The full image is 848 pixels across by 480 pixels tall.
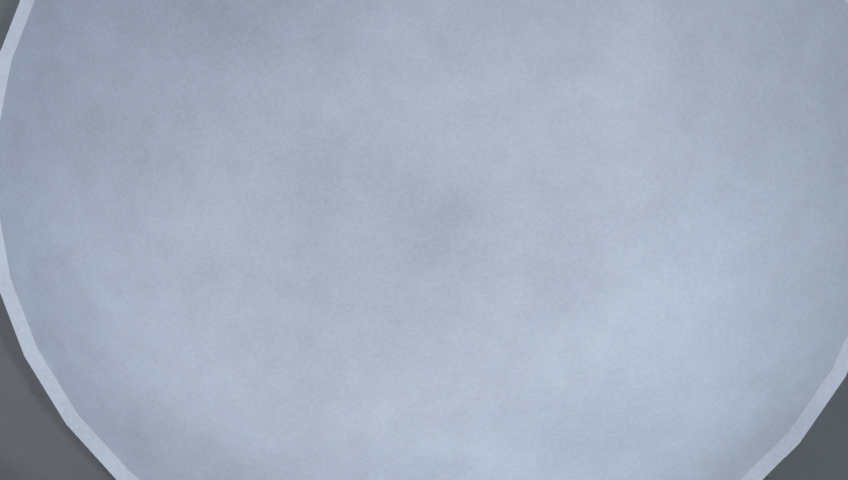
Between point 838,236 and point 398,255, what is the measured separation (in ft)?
0.333

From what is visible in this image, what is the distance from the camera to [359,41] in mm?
453

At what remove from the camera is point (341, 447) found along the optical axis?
41.9 cm

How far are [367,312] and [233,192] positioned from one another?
4.3 cm

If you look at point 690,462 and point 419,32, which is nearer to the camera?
point 690,462

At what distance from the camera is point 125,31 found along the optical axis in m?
0.428

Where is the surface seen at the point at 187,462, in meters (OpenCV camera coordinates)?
(-0.050, 0.047, 0.397)

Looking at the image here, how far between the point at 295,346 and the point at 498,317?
47 mm

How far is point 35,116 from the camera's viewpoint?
1.338 feet

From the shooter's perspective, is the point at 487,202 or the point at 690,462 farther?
the point at 487,202

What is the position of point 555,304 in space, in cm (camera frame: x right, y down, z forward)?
(3.0, 1.5, 43.5)

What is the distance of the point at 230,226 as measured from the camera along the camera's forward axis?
17.31 inches

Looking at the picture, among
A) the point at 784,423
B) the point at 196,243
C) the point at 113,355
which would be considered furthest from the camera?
the point at 196,243

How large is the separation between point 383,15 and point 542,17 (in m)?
0.038

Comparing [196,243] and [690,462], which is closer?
[690,462]

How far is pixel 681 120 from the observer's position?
0.440 meters

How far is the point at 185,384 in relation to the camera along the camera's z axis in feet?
1.362

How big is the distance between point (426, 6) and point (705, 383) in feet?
0.377

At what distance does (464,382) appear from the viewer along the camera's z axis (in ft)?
1.411

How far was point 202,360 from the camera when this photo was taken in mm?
422

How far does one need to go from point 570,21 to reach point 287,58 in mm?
68

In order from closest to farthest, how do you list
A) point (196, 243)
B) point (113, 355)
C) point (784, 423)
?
point (784, 423), point (113, 355), point (196, 243)

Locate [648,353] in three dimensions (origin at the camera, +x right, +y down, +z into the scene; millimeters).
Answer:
(51, 26, 426)
